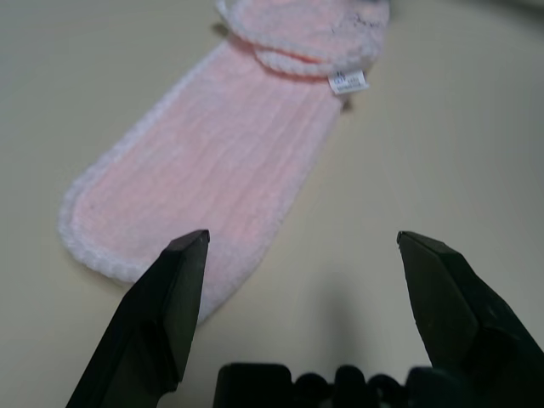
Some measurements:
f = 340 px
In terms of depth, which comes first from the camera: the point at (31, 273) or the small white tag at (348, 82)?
The point at (31, 273) is nearer the lens.

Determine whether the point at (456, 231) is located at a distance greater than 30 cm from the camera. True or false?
False.

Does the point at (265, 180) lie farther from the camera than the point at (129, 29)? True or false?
False.

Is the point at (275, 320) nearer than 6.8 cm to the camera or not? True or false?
False.

